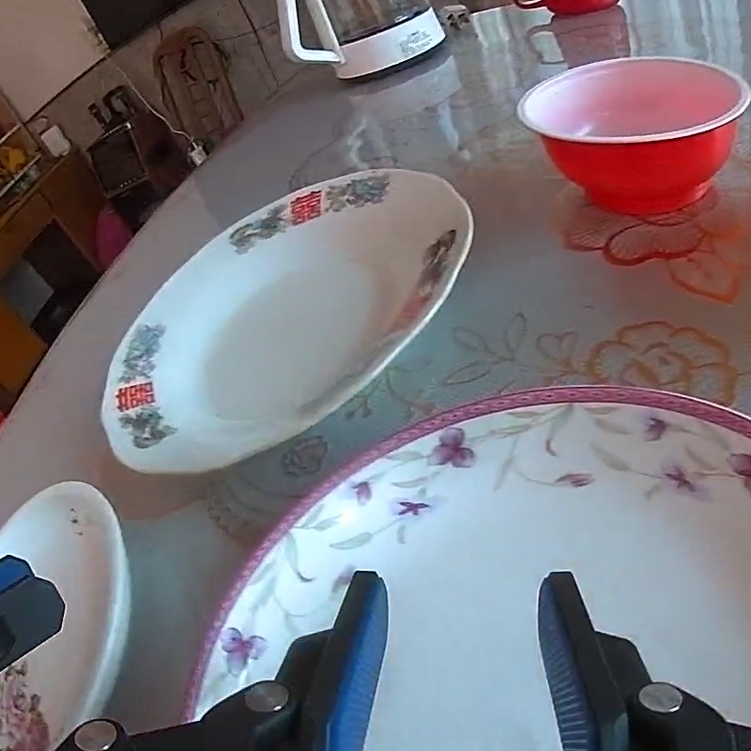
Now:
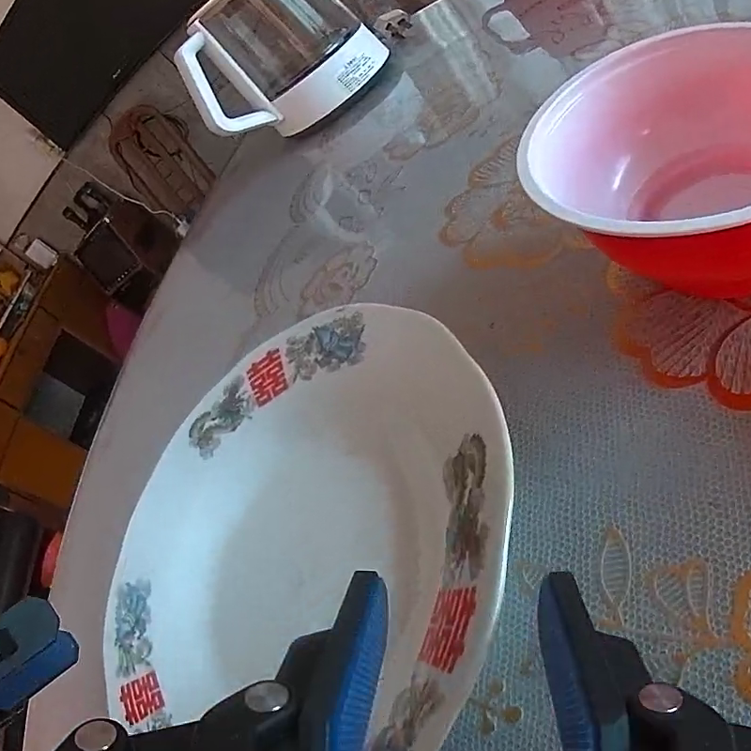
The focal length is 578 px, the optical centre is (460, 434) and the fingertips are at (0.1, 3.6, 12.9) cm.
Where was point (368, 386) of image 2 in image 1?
[378, 221]
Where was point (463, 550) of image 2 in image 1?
[427, 280]
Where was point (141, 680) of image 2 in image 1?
[139, 385]
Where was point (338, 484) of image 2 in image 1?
[336, 277]
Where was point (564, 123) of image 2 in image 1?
[556, 93]
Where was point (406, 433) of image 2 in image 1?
[398, 247]
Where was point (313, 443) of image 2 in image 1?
[323, 254]
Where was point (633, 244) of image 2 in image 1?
[572, 147]
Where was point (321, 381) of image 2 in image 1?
[347, 213]
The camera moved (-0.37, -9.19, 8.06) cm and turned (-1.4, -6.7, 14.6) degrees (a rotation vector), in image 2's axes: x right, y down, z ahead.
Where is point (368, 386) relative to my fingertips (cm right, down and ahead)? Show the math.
Match in image 1: (378, 221)
Lens distortion: too large to triangulate
Depth ≈ 20.1 cm
Right of the camera = (x − centre x) × depth ÷ focal length = (368 − 460) × 20.1 ÷ 578 = -3.2 cm
Down from the camera = (y − centre y) × depth ÷ focal length = (386 − 434) × 20.1 ÷ 578 = -1.7 cm
Offset = (right, down, depth) − fingertips = (-3.2, -1.7, 20.1) − (0.1, 3.6, 12.9) = (-3.3, -5.3, 7.2) cm
Between the fingers? no
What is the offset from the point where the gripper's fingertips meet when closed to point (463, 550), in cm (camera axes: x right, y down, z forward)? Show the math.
Match in image 1: (427, 280)
Lens distortion: small
Corrected for the turn = (427, 280) rotated by (1.4, 6.7, -14.6) degrees = (454, 270)
Shift in y = 270 − 550 = -280 px
Pixels from centre = 270 − 434 = -164 px
Depth = (focal length × move down − pixels from centre × move ahead) ÷ shift = (578 × (-9.19) − (-164) × 8.06) ÷ (-280) = (-5311.82 − (-1321.84)) ÷ (-280) = -3989.98 ÷ (-280) = 14.2 cm
Right of the camera = (x − centre x) × depth ÷ focal length = (463 − 460) × 14.2 ÷ 578 = 0.1 cm
Down from the camera = (y − centre y) × depth ÷ focal length = (550 − 434) × 14.2 ÷ 578 = 2.8 cm
Offset = (right, down, depth) − fingertips = (0.1, 2.8, 14.2) − (0.1, 3.6, 12.9) = (0.0, -0.8, 1.3) cm
Between the fingers? maybe
